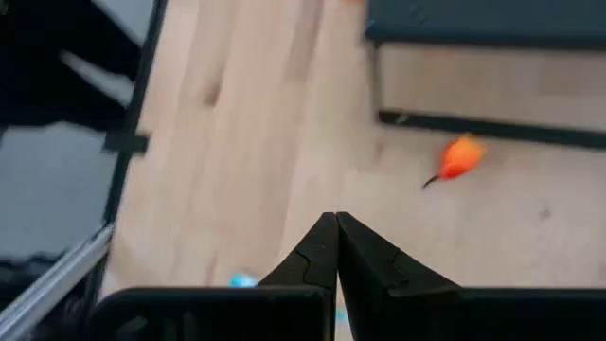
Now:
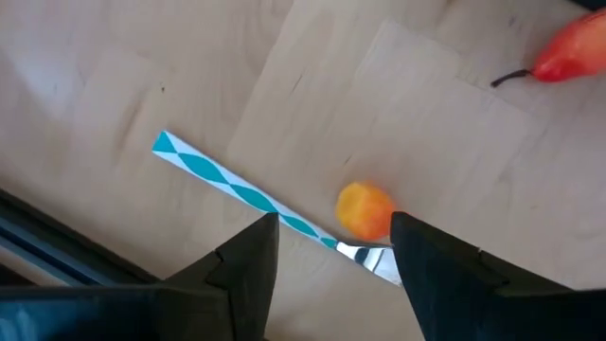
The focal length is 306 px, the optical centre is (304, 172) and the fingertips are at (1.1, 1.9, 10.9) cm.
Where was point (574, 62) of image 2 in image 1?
[457, 166]
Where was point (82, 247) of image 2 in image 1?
out of view
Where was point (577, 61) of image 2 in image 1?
[458, 165]
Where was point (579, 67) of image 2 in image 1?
[460, 168]
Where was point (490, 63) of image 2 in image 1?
[416, 176]
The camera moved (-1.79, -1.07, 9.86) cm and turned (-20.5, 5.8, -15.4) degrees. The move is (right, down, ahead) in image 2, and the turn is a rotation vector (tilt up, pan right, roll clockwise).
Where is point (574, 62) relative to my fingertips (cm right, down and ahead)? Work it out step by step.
In image 1: (457, 166)
Lens distortion: small
With the camera's turn undone = (457, 166) rotated by (20.5, -5.8, 15.4) degrees = (437, 94)
Disparity in x = 437 - 574 = -137 px
Pixels from centre = 437 - 304 = 133 px
Depth = (focal length * move right - pixels from centre * move ahead) / disparity = (306 * (-1.79) - 133 * 9.86) / (-137) = (-547.74 - 1311.38) / (-137) = -1859.12 / (-137) = 13.6 cm
Right of the camera = (x - centre x) * depth / focal length = (574 - 304) * 13.6 / 306 = 12.0 cm
Down from the camera = (y - centre y) * depth / focal length = (62 - 172) * 13.6 / 306 = -4.9 cm
From the fingertips = (right, down, depth) - fingertips = (12.0, -4.9, 13.6) - (1.1, 1.9, 10.9) = (10.9, -6.8, 2.7) cm
Between the fingers? no
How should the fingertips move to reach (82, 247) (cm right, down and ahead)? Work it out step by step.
In image 1: out of view, so can't triangulate
Estimated depth: about 19.9 cm
Right of the camera: about -14.6 cm
Down from the camera: about 5.0 cm
From the fingertips = (right, down, depth) - fingertips = (-14.6, 5.0, 19.9) - (1.1, 1.9, 10.9) = (-15.7, 3.1, 9.0) cm
Between the fingers? no
